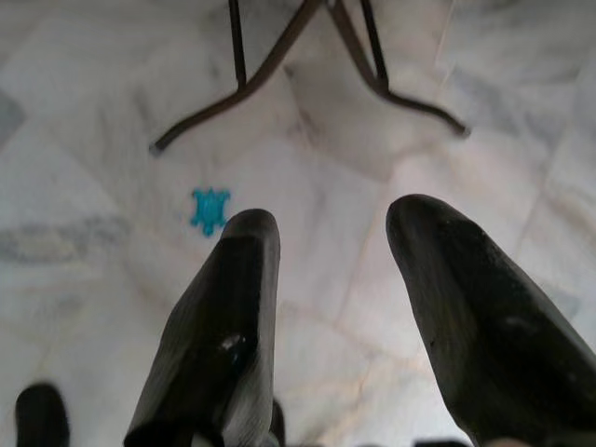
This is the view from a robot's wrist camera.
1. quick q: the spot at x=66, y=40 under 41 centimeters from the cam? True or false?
false
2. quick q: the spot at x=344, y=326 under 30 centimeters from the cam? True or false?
false
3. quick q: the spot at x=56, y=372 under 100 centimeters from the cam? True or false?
true
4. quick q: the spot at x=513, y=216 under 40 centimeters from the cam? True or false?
false
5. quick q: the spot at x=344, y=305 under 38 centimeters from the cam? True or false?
false
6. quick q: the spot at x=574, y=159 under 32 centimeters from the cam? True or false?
false
